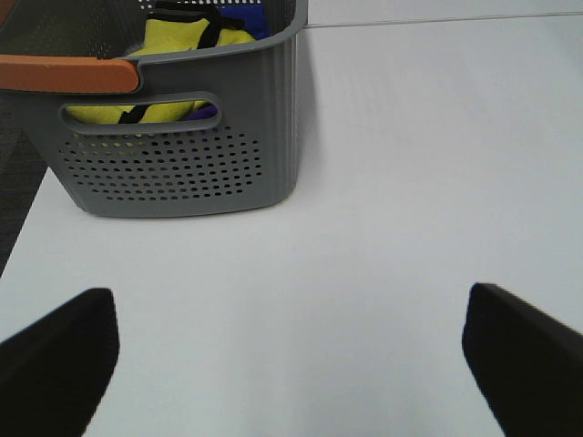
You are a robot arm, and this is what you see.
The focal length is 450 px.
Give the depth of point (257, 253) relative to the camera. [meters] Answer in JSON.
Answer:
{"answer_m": 0.410}
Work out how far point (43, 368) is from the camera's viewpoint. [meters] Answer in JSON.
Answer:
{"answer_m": 0.088}
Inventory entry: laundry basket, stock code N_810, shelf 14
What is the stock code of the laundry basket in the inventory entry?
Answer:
N_810
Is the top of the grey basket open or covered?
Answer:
Open
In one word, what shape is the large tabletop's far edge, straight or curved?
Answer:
Straight
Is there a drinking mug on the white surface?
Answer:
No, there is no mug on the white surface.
